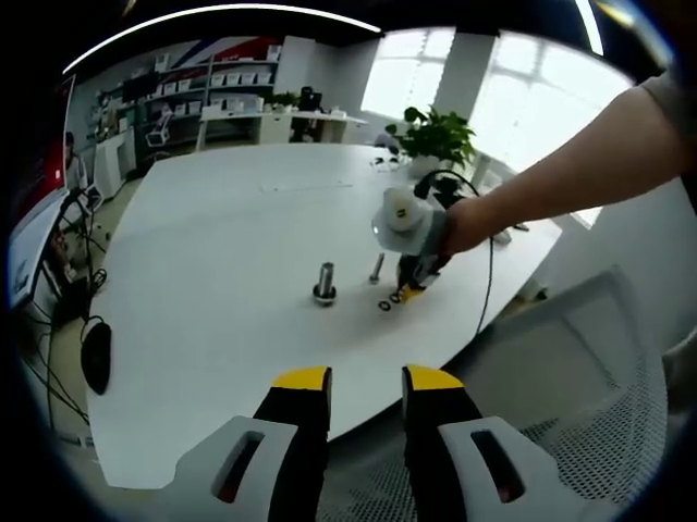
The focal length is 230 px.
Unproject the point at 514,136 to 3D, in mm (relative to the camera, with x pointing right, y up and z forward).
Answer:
(1898, 1606, 2076)

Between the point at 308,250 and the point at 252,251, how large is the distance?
0.109 m

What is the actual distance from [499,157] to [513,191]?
116.72 inches

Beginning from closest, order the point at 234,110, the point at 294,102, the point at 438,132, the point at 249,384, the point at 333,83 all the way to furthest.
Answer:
the point at 249,384 < the point at 438,132 < the point at 234,110 < the point at 294,102 < the point at 333,83

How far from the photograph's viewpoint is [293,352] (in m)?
0.272

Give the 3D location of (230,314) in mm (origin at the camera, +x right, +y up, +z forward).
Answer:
(-188, -71, 286)

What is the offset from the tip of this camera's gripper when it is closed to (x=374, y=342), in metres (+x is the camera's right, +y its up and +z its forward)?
(0.019, -0.057, 0.187)

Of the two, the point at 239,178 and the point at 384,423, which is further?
the point at 239,178

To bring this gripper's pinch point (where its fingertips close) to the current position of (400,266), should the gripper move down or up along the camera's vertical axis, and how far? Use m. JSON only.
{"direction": "up", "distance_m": 0.048}

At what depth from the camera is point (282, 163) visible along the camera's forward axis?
2.628 ft

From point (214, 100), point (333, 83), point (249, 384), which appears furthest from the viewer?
point (333, 83)

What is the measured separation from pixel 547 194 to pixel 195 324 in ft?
1.561

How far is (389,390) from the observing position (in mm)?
259

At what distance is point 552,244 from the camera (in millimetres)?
895

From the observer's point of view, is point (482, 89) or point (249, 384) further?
point (482, 89)

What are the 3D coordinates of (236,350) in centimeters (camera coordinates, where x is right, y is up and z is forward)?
(-16.1, -11.0, 25.1)

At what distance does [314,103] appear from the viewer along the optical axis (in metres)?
3.052

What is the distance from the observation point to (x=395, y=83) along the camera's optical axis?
316.9 centimetres

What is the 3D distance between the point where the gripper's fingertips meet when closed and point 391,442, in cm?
17.8

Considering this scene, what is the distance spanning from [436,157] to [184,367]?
3.476 feet

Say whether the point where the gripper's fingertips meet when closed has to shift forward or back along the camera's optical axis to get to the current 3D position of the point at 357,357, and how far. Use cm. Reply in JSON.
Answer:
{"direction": "forward", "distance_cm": 16.4}

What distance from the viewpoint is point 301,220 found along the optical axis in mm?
509

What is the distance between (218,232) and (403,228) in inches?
15.37

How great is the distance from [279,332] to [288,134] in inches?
122.87

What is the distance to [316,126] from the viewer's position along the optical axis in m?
3.306

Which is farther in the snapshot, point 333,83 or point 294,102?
point 333,83

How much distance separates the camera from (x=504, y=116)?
205.4 cm
